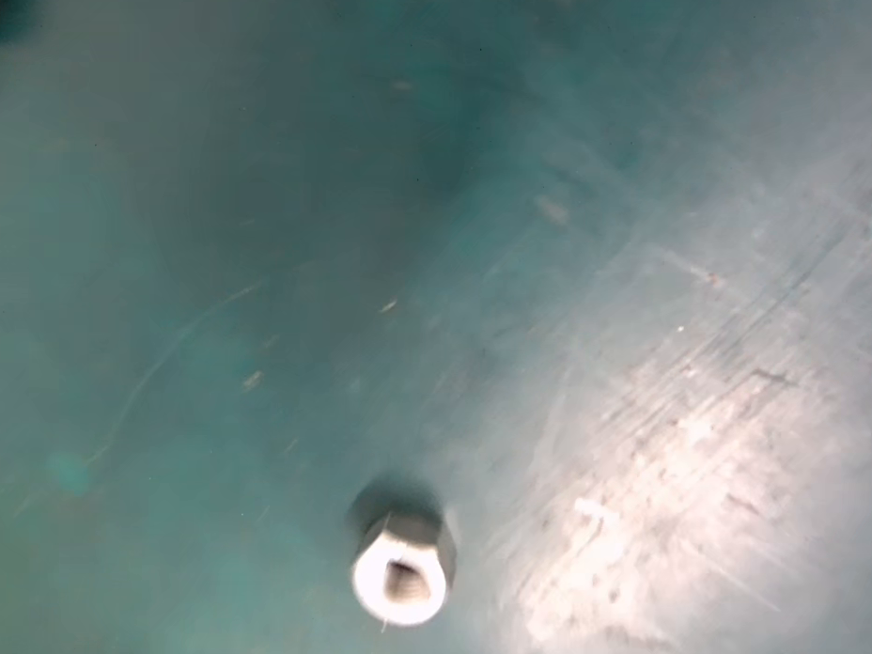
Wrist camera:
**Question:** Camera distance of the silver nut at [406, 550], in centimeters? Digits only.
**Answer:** 15.6

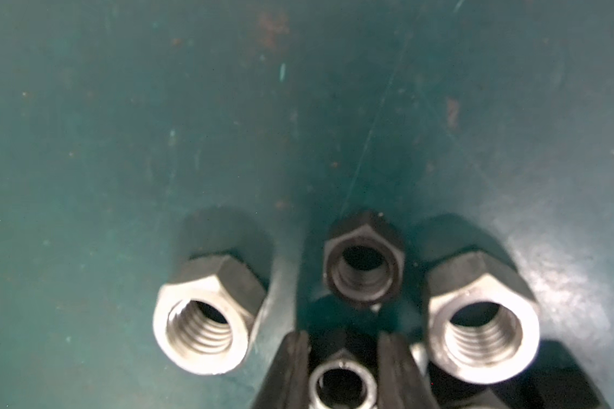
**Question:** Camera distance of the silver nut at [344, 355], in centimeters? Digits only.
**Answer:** 8.7

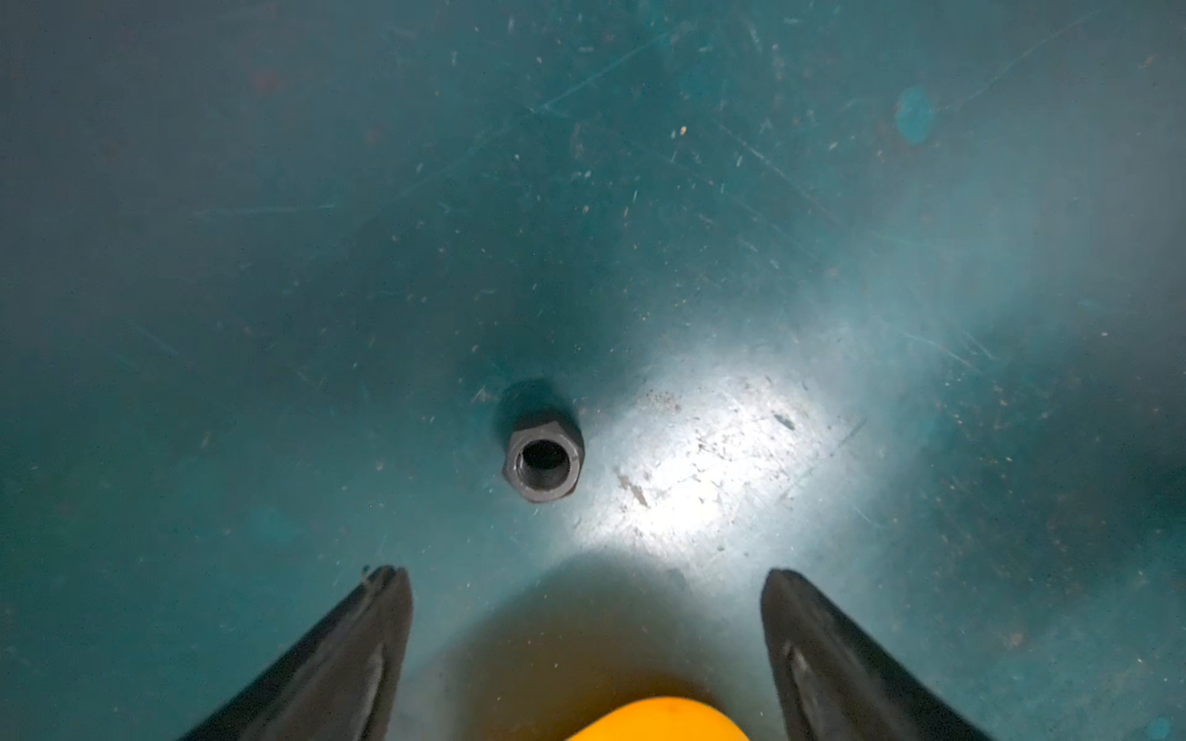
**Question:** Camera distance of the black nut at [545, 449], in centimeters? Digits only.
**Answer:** 13.5

